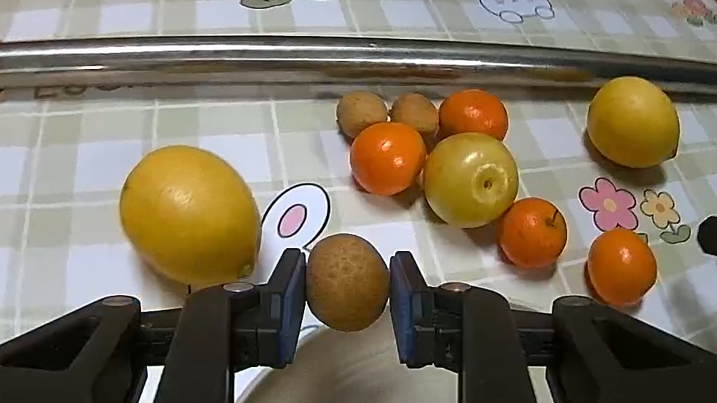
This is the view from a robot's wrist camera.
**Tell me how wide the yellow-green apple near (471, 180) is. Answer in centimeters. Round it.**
4 centimeters.

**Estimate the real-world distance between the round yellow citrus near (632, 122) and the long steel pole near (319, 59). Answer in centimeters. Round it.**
18 centimeters.

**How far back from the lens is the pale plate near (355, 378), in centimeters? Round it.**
20 centimeters.

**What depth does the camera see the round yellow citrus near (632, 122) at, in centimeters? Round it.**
28 centimeters.

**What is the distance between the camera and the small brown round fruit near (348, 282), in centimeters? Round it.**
13 centimeters.

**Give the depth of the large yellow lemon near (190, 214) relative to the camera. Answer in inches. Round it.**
8 inches.

